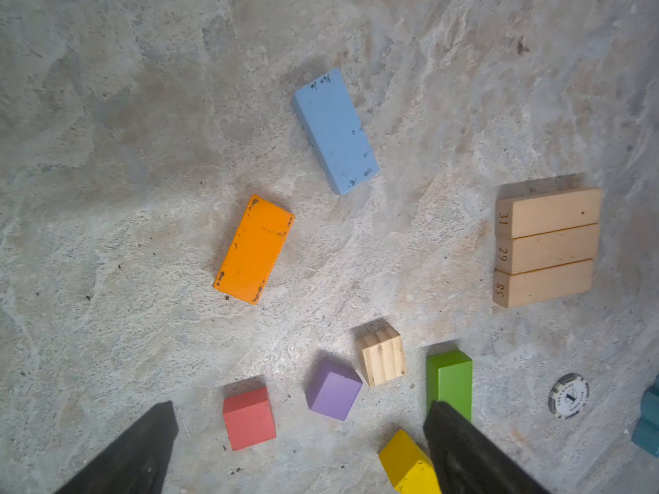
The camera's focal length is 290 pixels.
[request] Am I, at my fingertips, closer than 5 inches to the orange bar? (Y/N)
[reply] Y.
